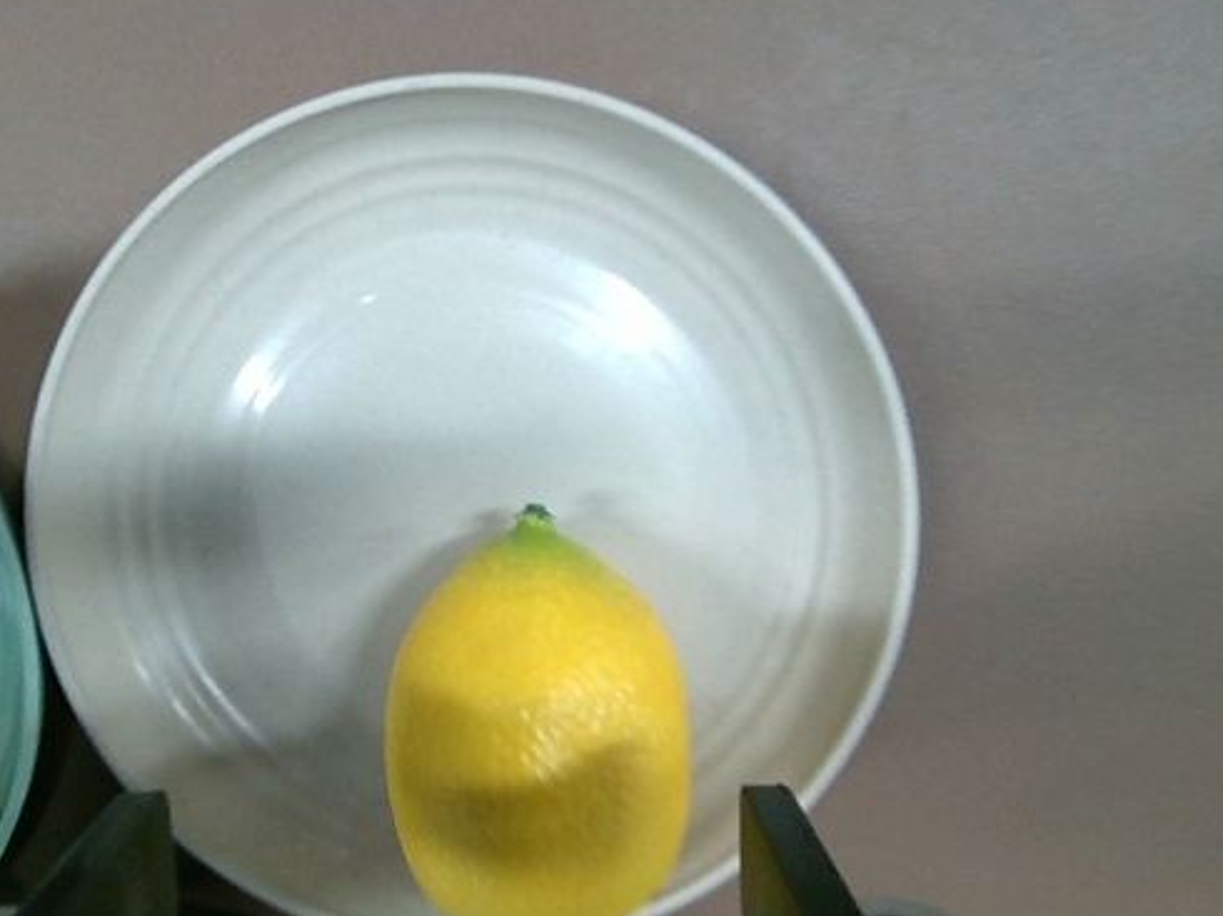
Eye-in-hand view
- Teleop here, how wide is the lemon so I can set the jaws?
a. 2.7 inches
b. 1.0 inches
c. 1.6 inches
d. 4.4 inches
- a.
